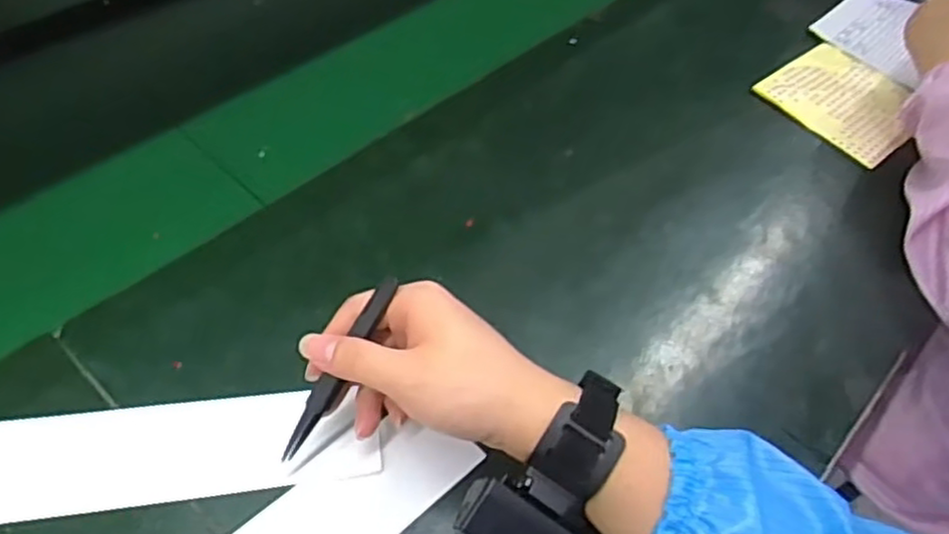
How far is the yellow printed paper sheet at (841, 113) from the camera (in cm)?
63.1
